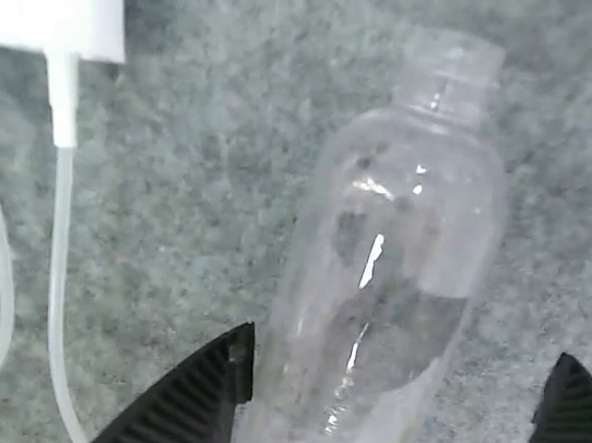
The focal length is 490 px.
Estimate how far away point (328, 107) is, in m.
0.118
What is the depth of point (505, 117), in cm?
12.2
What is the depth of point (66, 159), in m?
0.117
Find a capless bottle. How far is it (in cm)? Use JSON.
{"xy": [409, 241], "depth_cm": 12.3}
